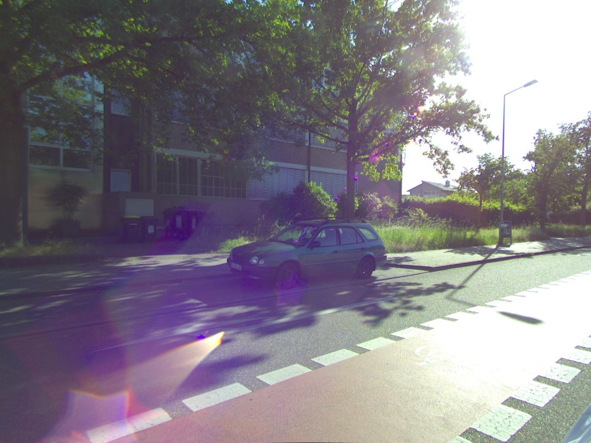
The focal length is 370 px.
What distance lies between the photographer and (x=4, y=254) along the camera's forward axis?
8.82m

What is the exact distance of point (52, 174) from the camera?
53.5 ft

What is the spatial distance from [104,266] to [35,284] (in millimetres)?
1789

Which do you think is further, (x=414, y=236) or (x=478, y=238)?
(x=478, y=238)

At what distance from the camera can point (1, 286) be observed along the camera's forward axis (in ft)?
22.8

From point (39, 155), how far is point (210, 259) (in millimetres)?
12845

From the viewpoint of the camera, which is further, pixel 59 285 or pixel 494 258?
pixel 494 258

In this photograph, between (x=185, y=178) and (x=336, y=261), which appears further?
(x=185, y=178)

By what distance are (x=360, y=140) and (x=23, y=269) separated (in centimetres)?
1176

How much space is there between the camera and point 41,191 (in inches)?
635

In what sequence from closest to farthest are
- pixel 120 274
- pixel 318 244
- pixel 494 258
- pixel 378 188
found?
pixel 120 274
pixel 318 244
pixel 494 258
pixel 378 188

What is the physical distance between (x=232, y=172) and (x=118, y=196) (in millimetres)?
7293

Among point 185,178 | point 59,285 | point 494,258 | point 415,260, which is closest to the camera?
point 59,285

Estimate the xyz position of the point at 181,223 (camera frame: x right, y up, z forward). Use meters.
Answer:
(-5.10, -0.10, 16.78)

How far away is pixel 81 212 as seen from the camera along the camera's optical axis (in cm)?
1703

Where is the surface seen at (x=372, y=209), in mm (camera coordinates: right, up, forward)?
(5452, 826, 25444)

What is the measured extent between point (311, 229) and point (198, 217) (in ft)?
23.8

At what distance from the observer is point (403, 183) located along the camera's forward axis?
105 ft

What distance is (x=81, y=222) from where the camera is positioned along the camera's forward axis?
17053 millimetres

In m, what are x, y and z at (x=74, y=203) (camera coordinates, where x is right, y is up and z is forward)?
(-8.66, 0.67, 14.86)

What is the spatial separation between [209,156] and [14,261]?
16.1 ft

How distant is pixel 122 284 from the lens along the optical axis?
24.6 feet

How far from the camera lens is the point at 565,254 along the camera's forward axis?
15254mm
